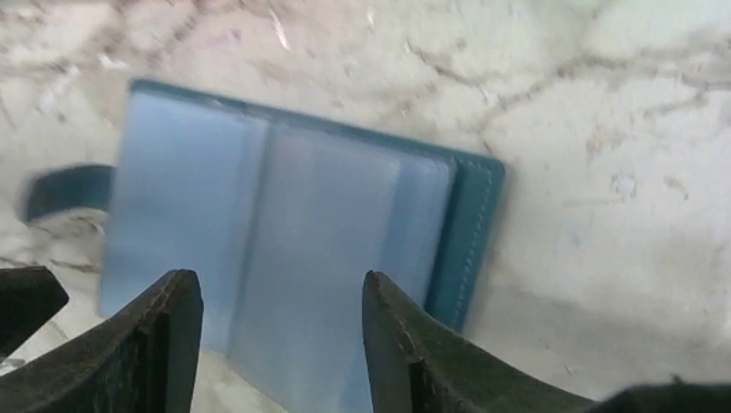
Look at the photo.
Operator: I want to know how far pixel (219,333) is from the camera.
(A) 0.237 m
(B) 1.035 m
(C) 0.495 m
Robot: (A)
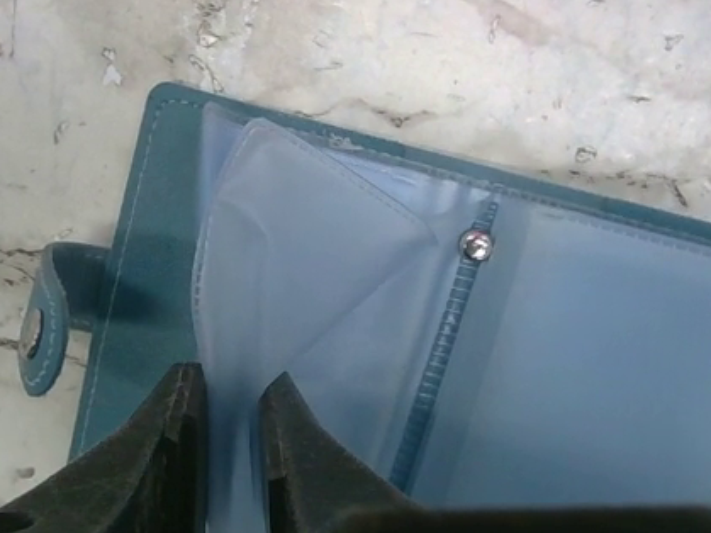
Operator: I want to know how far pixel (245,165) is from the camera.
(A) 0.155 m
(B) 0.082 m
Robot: (A)
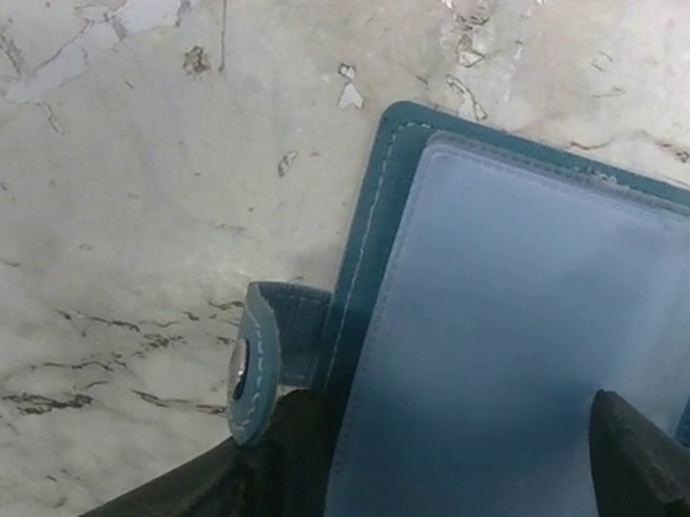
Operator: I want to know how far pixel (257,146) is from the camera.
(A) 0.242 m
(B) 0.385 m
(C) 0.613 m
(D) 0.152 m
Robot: (D)
